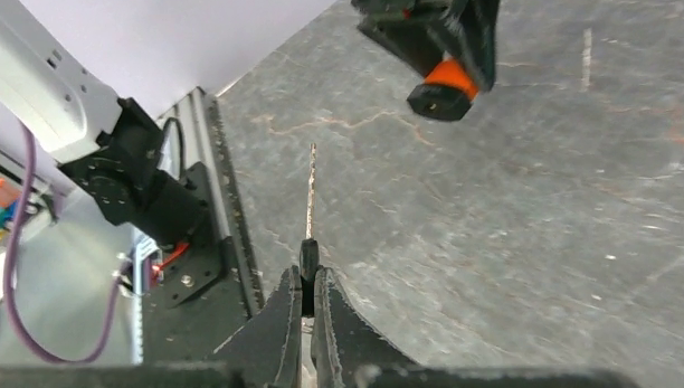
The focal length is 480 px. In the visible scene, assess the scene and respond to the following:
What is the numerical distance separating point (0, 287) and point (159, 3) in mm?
462

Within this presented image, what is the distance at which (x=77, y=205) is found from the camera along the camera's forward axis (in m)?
0.71

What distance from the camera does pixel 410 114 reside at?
44.3 cm

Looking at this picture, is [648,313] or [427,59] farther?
[427,59]

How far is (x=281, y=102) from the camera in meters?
0.58

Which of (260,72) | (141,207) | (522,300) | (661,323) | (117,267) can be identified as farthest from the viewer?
(260,72)

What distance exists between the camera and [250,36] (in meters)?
0.73

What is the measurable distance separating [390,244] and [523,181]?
0.10m

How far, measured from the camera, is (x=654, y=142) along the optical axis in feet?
1.01

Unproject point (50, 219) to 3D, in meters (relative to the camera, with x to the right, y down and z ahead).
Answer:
(-0.456, 0.040, 0.727)

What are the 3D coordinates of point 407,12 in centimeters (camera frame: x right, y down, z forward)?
(3.8, -10.6, 29.2)

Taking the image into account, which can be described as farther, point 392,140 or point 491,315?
point 392,140

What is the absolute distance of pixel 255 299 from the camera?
1.313 ft

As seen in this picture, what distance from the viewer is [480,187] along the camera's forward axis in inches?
13.94

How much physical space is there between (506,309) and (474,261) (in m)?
0.04

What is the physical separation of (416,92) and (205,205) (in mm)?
266

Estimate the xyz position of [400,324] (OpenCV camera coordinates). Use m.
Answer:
(0.039, 0.087, 0.318)

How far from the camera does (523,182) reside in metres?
0.34

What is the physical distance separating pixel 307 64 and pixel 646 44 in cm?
36.0

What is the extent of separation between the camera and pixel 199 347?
0.39 meters

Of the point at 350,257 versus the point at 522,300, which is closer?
the point at 522,300

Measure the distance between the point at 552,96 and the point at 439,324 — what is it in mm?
193

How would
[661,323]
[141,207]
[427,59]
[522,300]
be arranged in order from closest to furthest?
[661,323] < [522,300] < [427,59] < [141,207]
